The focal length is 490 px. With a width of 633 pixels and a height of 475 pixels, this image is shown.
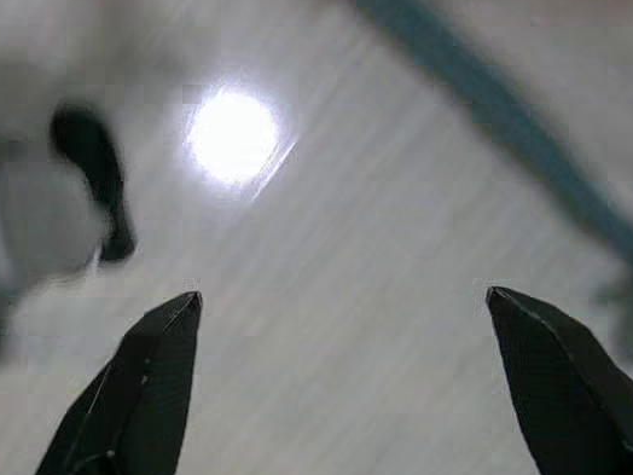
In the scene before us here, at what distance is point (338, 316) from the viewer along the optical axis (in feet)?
2.27

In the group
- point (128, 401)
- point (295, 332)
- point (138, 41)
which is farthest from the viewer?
point (295, 332)

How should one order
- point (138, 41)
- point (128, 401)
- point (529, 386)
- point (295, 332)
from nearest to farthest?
point (128, 401) → point (529, 386) → point (138, 41) → point (295, 332)

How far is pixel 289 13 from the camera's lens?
55.1 cm

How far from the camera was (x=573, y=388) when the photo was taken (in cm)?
8.0

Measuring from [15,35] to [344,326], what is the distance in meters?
0.53

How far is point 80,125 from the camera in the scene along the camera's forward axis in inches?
20.31

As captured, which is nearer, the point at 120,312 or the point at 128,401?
the point at 128,401

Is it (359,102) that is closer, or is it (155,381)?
(155,381)

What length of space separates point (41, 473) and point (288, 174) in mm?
555

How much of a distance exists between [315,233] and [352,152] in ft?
0.38

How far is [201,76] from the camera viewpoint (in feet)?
1.82

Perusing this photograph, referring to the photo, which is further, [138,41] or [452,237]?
[452,237]

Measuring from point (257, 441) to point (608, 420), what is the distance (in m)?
0.69

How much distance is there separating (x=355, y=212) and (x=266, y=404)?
295mm

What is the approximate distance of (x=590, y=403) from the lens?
0.08m

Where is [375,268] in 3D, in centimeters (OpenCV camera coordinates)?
(8.0, 4.3, 68.2)

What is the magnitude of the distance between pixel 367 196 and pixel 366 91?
133 millimetres

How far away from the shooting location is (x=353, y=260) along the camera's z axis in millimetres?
669

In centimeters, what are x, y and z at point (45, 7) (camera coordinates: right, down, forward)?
(-28.6, -24.2, 49.7)

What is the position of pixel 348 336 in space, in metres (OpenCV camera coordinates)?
(0.045, 0.142, 0.705)

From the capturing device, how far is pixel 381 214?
0.66 metres

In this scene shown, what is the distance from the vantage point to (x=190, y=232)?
0.60 meters
